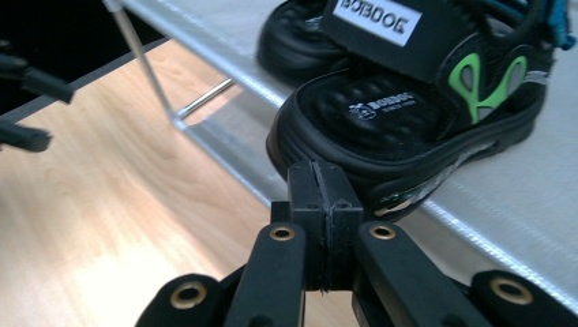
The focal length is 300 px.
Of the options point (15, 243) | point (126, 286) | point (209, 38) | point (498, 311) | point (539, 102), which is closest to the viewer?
point (498, 311)

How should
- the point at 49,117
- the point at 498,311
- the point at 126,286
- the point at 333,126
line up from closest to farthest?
the point at 498,311 < the point at 333,126 < the point at 126,286 < the point at 49,117

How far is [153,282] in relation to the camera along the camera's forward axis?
30.5 cm

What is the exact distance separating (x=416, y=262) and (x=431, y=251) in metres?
0.288

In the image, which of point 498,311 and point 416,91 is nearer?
point 498,311

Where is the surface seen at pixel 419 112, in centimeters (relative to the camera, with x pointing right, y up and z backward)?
(5.5, 2.1, -12.4)

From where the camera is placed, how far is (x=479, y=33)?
0.397ft

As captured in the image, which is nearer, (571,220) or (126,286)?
(571,220)

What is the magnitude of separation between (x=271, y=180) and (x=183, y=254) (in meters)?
0.129

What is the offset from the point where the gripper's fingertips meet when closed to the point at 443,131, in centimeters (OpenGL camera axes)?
(5.3, 1.9, -0.6)

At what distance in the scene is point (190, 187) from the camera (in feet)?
1.190

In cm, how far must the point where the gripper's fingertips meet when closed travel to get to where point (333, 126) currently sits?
2.7

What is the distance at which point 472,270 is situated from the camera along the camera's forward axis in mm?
298

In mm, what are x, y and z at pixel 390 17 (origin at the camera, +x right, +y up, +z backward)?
(41, 59, -119)

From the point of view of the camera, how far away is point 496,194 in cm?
14.3

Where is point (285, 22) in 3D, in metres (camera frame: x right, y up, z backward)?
(-0.002, 0.084, -0.176)

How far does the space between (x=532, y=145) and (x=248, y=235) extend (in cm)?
26.0

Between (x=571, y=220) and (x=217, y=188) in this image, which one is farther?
(x=217, y=188)

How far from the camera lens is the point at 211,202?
351 mm

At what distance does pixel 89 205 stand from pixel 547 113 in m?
0.439

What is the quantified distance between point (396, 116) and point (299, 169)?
0.159 ft

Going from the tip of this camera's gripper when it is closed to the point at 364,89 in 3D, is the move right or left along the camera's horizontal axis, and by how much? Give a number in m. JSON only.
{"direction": "right", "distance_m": 0.026}

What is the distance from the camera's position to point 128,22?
11.21 inches

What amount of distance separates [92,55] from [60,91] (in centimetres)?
73.4

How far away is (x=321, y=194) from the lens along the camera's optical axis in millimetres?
87

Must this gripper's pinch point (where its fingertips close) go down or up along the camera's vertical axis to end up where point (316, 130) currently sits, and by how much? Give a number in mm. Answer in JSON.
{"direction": "up", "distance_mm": 20}

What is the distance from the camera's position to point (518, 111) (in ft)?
0.463
